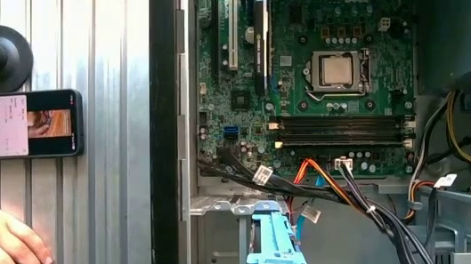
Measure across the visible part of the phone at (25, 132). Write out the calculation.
Actual span ≈ 7.8 cm
Endpoints: (24, 93), (27, 157)
Apparent span = √((27 − 24)² + (157 − 93)²) = 64 px
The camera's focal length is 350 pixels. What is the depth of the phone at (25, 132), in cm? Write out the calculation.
Depth = focal length × actual span / apparent span = 350 × 7.8 / 64 = 42.7 cm
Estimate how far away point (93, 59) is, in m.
0.423
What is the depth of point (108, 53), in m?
0.423
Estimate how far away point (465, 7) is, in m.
0.306
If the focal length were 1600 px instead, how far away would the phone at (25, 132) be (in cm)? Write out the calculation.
Depth = focal length × actual span / apparent span = 1600 × 7.8 / 64 = 195.0 cm
